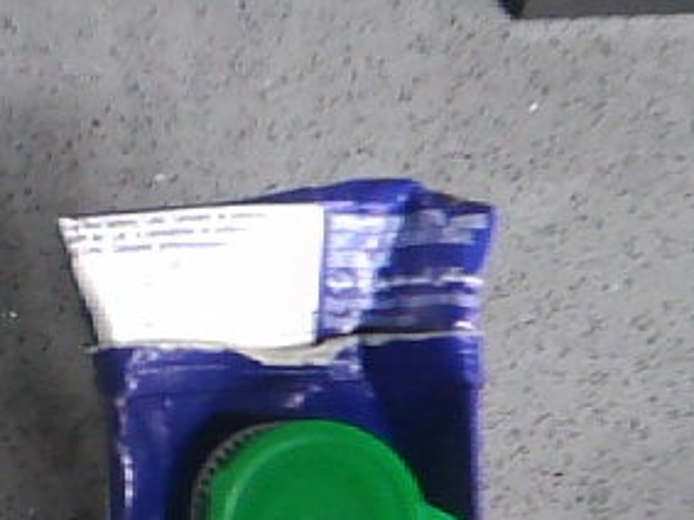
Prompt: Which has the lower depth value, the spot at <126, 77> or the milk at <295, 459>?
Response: milk at <295, 459>

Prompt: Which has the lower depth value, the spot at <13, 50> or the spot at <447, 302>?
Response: spot at <447, 302>

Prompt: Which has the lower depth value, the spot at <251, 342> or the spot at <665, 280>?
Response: spot at <251, 342>

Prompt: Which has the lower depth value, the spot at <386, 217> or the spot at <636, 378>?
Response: spot at <386, 217>

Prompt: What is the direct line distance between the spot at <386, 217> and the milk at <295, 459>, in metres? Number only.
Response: 0.041

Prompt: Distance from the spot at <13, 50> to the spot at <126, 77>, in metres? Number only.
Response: 0.038

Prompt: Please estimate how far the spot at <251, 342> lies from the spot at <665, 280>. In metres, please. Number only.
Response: 0.256

